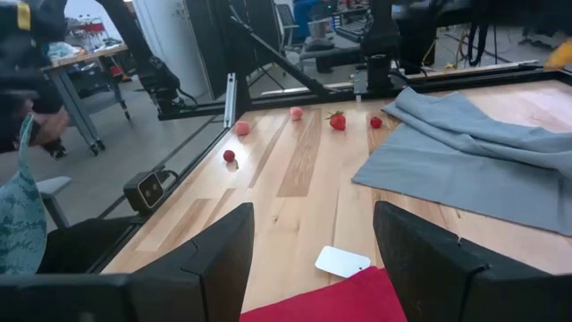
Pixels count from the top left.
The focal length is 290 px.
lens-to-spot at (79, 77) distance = 3.435 metres.
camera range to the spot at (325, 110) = 0.706 metres.
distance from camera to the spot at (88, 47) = 3.169 metres.
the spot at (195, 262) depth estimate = 0.062 metres.
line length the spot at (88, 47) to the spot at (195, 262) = 4.003 metres.
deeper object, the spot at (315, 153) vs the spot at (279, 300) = The spot at (315, 153).
